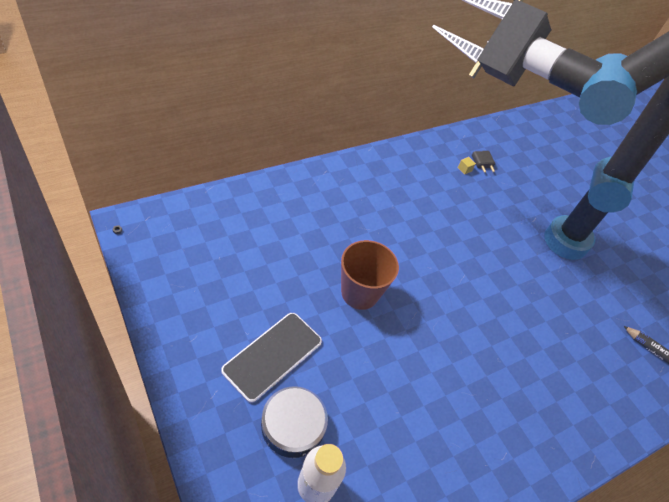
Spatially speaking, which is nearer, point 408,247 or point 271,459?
point 271,459

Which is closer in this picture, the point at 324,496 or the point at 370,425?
the point at 324,496

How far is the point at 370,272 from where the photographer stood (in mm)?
862

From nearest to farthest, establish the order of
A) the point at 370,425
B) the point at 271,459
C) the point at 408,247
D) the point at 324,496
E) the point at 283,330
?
the point at 324,496
the point at 271,459
the point at 370,425
the point at 283,330
the point at 408,247

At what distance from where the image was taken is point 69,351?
55.2 centimetres

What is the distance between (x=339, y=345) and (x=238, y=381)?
15.6cm

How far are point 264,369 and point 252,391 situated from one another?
3.6 centimetres

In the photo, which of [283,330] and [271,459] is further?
[283,330]

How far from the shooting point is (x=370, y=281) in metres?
0.872

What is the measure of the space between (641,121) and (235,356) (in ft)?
2.176

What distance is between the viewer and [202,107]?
4.157ft

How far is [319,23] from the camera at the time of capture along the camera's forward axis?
123.2cm

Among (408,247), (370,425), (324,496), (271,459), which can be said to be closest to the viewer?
(324,496)

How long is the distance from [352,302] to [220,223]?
0.262 metres

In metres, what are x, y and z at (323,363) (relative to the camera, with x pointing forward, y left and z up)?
(0.781, 0.016, -0.162)

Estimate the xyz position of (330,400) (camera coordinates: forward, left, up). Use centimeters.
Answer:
(75.0, 0.5, -20.7)

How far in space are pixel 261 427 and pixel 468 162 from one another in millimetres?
641

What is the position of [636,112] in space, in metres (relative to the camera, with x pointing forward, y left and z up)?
(1.278, -0.715, 0.327)

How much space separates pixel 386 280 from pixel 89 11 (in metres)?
0.730

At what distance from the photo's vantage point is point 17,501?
135.3cm

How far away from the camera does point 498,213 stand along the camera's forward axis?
101.2cm

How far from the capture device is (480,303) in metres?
0.884

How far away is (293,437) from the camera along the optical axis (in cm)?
67.7
